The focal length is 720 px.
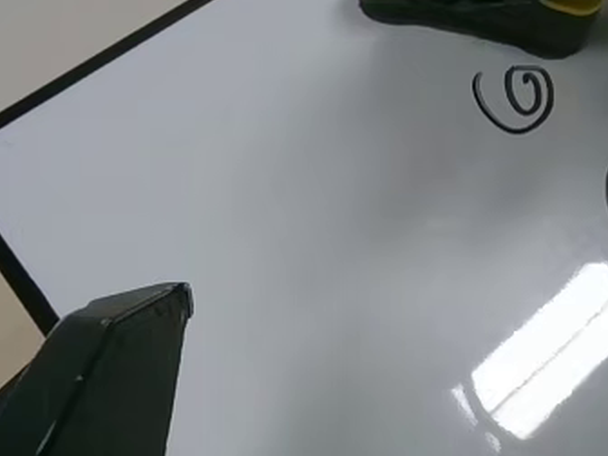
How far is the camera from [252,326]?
175 mm

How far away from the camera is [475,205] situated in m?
0.189

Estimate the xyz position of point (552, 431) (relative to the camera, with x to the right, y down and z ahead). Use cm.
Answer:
(5.9, 4.9, 16.4)

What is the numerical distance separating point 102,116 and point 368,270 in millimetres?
84

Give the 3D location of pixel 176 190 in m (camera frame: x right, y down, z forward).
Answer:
(-0.033, -0.009, 0.190)

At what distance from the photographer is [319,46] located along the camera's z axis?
213 mm

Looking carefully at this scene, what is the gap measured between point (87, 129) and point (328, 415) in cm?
10.0

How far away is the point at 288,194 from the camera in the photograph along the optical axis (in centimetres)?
19.1

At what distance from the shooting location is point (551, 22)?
0.199 m

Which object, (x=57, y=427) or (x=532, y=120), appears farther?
(x=532, y=120)

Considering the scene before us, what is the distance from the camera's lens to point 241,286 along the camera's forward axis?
0.589ft

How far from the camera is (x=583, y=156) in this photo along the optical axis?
0.195 meters

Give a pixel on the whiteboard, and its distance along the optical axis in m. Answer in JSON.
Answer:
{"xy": [243, 281], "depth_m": 0.180}

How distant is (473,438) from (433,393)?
0.046 feet

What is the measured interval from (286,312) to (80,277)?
0.051 m

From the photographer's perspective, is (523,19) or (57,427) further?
(523,19)

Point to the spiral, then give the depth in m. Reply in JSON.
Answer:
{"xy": [513, 96], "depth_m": 0.204}

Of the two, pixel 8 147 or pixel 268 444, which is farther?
pixel 8 147

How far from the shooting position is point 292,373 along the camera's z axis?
0.559 ft
